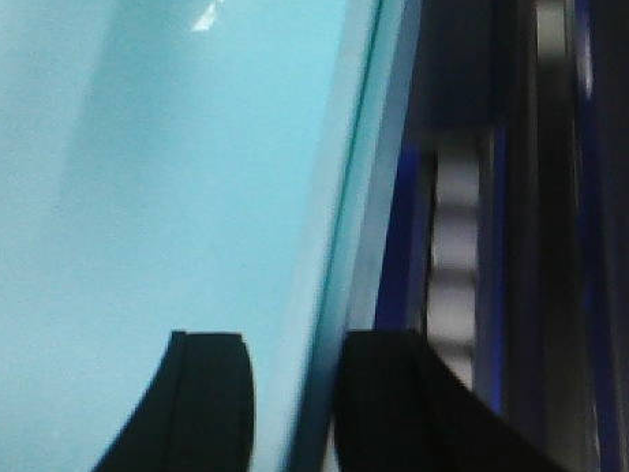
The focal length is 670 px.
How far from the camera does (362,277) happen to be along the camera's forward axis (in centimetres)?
15.1

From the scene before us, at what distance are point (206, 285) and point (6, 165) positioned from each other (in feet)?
0.284

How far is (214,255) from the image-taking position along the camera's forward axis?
219mm

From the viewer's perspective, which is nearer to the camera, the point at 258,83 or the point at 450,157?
the point at 258,83

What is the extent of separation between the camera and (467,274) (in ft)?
1.113

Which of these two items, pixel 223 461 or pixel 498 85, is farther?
pixel 498 85

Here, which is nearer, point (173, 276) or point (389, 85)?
point (389, 85)

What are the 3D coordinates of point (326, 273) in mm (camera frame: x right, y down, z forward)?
(2, 8, 137)

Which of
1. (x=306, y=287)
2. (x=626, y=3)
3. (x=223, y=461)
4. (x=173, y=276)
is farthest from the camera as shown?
(x=626, y=3)

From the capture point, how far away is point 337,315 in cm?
13.0

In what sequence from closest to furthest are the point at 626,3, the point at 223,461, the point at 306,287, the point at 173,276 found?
the point at 223,461
the point at 306,287
the point at 173,276
the point at 626,3

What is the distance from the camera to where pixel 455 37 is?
1.268 ft

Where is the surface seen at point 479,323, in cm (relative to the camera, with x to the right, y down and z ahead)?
(7.7, 4.1, 32.4)

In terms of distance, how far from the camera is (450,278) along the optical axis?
0.341 meters

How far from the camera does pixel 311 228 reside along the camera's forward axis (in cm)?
14.6

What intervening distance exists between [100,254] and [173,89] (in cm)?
6.2

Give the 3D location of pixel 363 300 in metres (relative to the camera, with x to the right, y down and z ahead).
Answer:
(0.011, 0.015, 0.153)

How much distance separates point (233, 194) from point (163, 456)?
0.149 m

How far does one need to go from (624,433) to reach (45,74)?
0.254 metres

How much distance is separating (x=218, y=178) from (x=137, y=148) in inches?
1.22

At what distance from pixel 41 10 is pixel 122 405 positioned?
148 mm

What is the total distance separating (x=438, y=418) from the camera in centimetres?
8.7

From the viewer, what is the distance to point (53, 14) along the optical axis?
0.246 m
